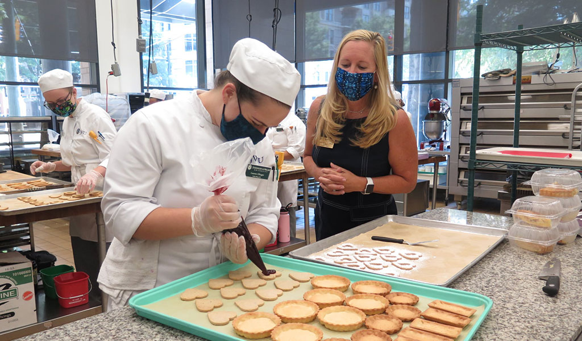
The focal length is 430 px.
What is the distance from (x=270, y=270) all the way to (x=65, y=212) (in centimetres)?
188

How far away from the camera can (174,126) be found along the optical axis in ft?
3.89

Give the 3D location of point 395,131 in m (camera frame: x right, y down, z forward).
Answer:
(0.42, -0.16, 1.75)

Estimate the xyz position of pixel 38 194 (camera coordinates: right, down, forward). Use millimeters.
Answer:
(-1744, 163, 2990)

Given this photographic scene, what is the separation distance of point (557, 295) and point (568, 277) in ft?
0.52

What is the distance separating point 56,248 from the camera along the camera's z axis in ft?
15.6

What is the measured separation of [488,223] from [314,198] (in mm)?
4374

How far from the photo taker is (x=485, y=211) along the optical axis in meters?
6.01

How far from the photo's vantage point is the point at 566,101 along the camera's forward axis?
5.27 metres

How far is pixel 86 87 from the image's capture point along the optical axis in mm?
7613

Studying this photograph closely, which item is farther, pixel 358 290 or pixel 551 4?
pixel 551 4

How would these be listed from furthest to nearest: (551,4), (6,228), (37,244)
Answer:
(551,4) → (37,244) → (6,228)

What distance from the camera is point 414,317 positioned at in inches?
35.9

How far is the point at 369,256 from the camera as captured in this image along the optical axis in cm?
137

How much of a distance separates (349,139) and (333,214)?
33 centimetres

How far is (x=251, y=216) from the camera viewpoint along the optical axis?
1359mm

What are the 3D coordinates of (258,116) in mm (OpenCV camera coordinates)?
(-86, -146, 1165)

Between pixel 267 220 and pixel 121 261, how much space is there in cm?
44

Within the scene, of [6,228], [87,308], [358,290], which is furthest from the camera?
[6,228]

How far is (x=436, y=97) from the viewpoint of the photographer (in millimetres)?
7363

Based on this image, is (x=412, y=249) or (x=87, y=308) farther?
(x=87, y=308)

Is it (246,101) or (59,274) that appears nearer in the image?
(246,101)

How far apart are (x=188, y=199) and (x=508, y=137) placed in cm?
553
